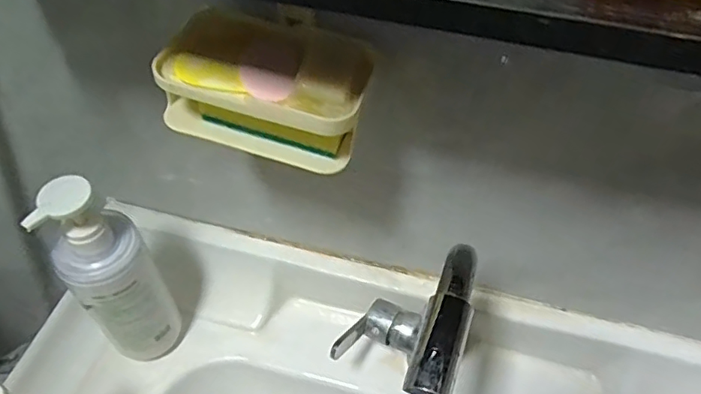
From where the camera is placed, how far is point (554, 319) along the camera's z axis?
0.57 metres

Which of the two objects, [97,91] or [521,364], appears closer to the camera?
[97,91]

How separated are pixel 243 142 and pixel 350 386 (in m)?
0.34

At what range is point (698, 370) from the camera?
1.764 ft

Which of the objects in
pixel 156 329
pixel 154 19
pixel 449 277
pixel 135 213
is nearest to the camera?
pixel 449 277

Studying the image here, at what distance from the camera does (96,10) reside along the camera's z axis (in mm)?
453

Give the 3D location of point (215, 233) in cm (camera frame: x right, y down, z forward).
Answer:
(-15.8, 4.4, 64.7)

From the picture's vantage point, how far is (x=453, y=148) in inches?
18.68

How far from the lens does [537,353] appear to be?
619 mm

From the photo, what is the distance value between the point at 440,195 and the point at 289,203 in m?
0.17

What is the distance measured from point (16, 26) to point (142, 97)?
4.59 inches

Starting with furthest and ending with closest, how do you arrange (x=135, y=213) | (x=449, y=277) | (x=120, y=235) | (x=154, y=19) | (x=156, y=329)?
(x=135, y=213) > (x=156, y=329) > (x=120, y=235) > (x=154, y=19) > (x=449, y=277)

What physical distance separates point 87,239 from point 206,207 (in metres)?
0.19

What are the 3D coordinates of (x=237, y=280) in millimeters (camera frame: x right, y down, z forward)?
(-130, 97, 632)

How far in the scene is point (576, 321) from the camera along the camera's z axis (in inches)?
22.32

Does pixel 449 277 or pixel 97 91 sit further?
pixel 97 91

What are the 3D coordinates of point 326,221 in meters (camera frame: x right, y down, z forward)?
(-0.026, 0.029, 0.601)

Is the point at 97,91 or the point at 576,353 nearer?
the point at 97,91

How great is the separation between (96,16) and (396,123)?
0.25 meters

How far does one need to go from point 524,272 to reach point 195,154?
35.0cm

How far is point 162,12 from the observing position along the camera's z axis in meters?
0.44

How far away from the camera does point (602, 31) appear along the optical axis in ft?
0.77
